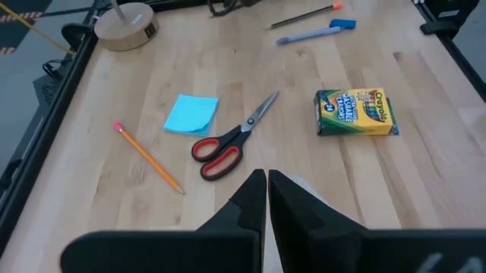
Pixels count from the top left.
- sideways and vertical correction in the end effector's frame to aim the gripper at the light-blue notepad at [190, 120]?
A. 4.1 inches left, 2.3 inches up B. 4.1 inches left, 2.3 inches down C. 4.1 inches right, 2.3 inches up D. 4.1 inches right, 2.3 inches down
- B
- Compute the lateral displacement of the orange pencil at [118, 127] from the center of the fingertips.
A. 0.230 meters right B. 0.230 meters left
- B
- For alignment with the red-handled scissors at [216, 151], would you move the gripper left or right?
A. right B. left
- B
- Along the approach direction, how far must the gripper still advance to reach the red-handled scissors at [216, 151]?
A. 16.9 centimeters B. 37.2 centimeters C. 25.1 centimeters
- C
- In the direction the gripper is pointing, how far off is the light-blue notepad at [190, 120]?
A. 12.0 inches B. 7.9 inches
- A
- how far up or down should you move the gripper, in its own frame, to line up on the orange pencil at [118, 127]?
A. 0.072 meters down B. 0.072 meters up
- A
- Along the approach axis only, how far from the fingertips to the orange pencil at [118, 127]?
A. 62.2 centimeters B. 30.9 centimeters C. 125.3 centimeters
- B
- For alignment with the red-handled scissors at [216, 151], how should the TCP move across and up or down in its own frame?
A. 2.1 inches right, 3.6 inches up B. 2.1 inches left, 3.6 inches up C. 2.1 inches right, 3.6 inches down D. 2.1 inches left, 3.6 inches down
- D
